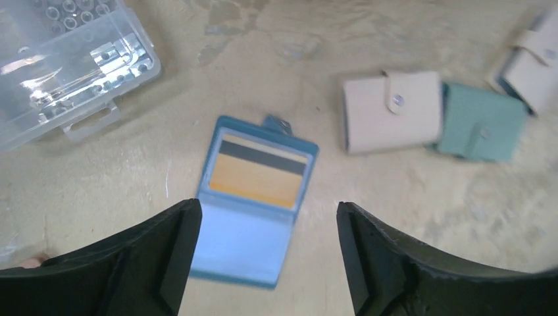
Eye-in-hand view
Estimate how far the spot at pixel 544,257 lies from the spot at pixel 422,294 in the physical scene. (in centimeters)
It comes to 47.7 centimetres.

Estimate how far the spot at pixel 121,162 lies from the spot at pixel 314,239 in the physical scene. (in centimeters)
It comes to 20.5 centimetres.

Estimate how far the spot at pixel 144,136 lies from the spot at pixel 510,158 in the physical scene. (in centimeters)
It comes to 39.9 centimetres.

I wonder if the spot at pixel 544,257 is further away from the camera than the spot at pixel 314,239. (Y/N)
Y

